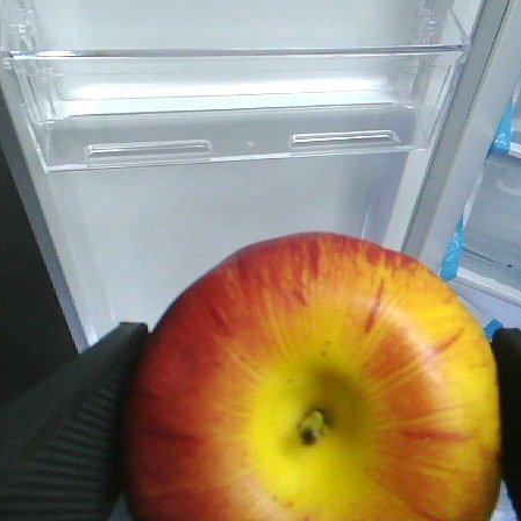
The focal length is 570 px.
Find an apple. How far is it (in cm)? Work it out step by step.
Location: (315, 384)
Edges: (134, 376), (495, 376)
Size in the image = 495 - 134 = 361 px
Actual size ≈ 6.2 cm
Distance = focal length × actual size / size in the image = 570 × 6.2 / 361 = 9.8 cm
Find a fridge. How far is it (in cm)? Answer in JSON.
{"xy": [480, 119], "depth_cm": 58.6}
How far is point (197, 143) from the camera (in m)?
0.402
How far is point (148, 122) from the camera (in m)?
0.409
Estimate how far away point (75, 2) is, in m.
0.353
